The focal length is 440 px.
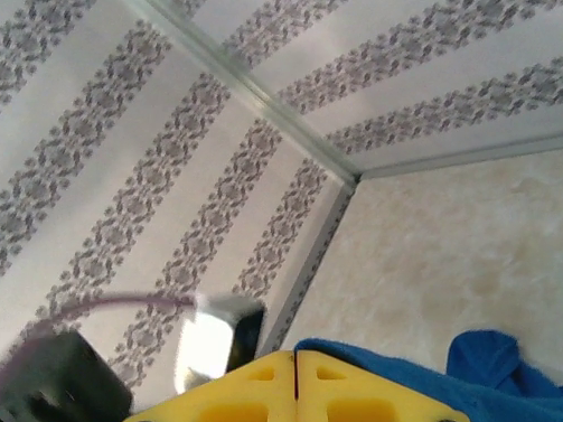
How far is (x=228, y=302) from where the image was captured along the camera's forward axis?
0.835ft

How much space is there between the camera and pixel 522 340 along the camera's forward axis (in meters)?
0.46

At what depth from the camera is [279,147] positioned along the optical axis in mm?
893

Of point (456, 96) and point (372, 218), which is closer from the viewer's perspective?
point (456, 96)

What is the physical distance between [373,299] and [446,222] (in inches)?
6.29

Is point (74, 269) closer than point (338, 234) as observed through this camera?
Yes

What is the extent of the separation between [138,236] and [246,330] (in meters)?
0.54

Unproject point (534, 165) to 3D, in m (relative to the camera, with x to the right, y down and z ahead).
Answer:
(0.339, -0.062, 0.578)

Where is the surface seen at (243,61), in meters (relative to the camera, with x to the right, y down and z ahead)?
(-0.069, -0.275, 0.806)

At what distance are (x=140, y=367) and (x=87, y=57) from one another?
1.696 ft

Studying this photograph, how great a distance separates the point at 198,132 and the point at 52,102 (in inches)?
9.45

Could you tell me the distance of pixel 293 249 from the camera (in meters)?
0.90

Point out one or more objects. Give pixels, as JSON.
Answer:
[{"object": "t-shirt", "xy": [542, 411]}]

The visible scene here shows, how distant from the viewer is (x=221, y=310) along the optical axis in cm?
24.4

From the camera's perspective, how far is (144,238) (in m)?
0.75

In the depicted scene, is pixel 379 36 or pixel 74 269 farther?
pixel 74 269

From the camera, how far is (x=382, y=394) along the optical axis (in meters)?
0.07

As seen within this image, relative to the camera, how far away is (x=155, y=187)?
2.505ft
